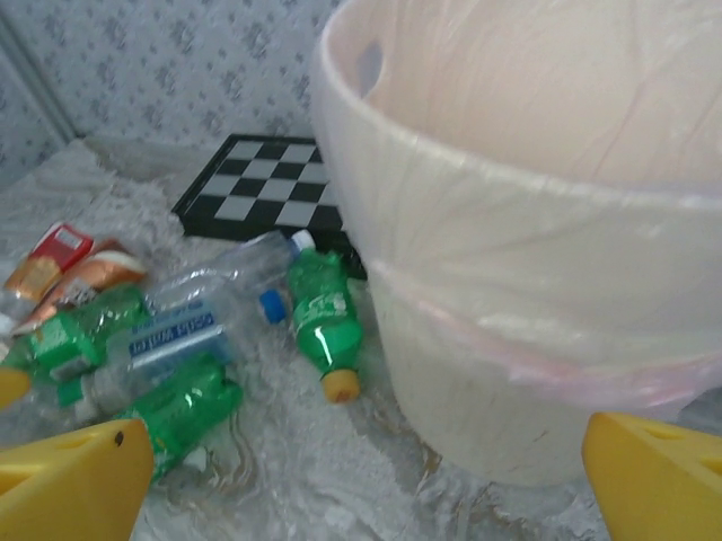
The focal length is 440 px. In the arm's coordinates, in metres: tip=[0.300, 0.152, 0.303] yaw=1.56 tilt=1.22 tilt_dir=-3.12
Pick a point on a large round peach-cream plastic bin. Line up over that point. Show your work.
Large round peach-cream plastic bin: at (507, 339)
Where the gripper would land: below the image
Error right in the image ≈ 0.052 m
Error up in the image ≈ 0.063 m
Image right, in the arm's axes = (cos(yaw), sin(yaw)) = (cos(1.56), sin(1.56)) = (0.011, 1.000)
Image up, in the arm's axes = (-sin(yaw), cos(yaw)) = (-1.000, 0.011)
Move = error right * image right + error up * image up = 0.052 * (0.011, 1.000) + 0.063 * (-1.000, 0.011) = (-0.062, 0.053) m
New position = tip + move = (0.300, 0.152) + (-0.062, 0.053) = (0.238, 0.205) m
Distance to move = sqrt((-0.062)^2 + 0.053^2) = 0.082 m
Lined up already (within 0.02 m)? 0.082 >= 0.02, so no
